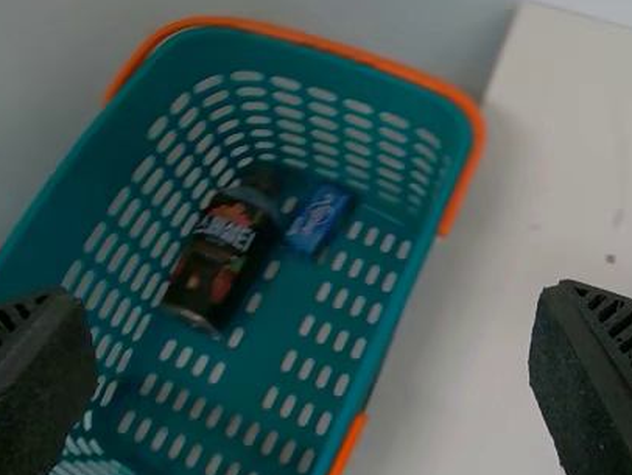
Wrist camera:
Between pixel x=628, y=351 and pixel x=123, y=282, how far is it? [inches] Looks like 18.9 inches.
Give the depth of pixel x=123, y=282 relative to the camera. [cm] About 52.2 centimeters from the camera.
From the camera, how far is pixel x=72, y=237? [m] It's 0.459 meters away.
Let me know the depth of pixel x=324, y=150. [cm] Approximately 58.7 centimeters.
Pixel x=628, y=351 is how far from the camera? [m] 0.091 meters, roughly.
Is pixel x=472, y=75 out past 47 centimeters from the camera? Yes
